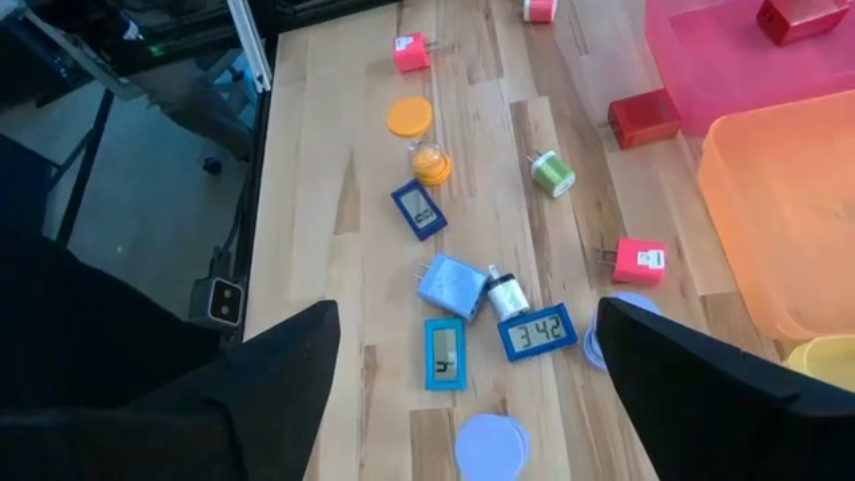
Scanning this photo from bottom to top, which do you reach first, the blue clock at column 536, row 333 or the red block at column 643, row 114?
the blue clock
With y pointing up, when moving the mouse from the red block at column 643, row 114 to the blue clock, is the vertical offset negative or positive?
negative
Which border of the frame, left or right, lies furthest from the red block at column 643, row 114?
left
